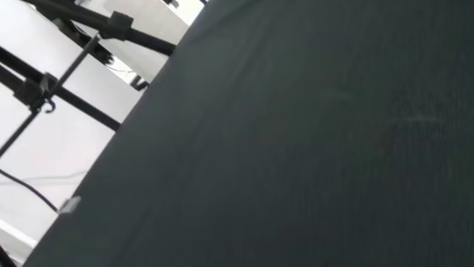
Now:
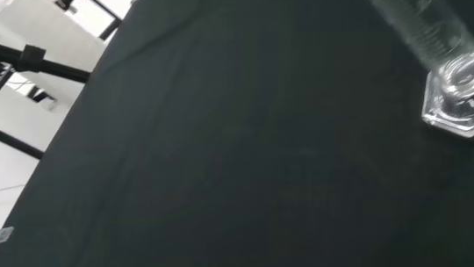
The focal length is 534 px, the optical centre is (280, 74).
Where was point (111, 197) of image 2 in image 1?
[180, 167]
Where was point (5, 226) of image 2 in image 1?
[74, 195]
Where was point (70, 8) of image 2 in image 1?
[173, 2]
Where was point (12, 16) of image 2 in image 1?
[118, 4]
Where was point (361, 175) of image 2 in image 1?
out of view
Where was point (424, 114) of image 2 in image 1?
out of view
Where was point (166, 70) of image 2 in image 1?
[252, 36]
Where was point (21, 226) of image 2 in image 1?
[90, 194]
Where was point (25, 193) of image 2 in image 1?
[99, 162]
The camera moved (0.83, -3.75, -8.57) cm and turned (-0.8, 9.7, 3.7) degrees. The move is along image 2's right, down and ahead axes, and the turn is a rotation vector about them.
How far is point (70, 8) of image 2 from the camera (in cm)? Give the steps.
In image 1: (173, 2)
Lens distortion: small
With the camera's turn undone = (173, 2) rotated by (0.8, -9.7, -3.7) degrees = (69, 1)
Disparity in y = 1 - 8 = -7 px, too small to triangulate
Depth ≈ 354.4 cm
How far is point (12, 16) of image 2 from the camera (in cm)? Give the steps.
In image 1: (118, 4)
Lens distortion: small
With the camera's turn undone = (118, 4) rotated by (0.8, -9.7, -3.7) degrees = (8, 6)
Disparity in y = 6 - 16 = -10 px
Pixels from centre = 6 - 74 = -68 px
Depth = (focal length * move down - pixels from centre * move ahead) / disparity = (534 * (-3.75) - (-68) * (-8.57)) / (-10) = (-2002.5 - 582.76) / (-10) = -2585.26 / (-10) = 258.5 cm
